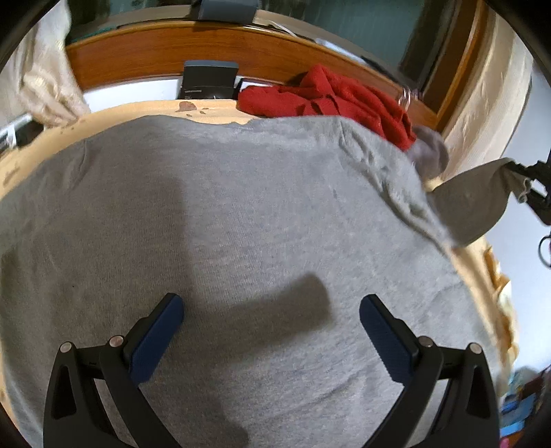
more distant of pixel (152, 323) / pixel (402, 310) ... Pixel (402, 310).
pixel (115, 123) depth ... 8.7in.
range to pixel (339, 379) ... 3.8in.
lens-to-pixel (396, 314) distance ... 5.3in.
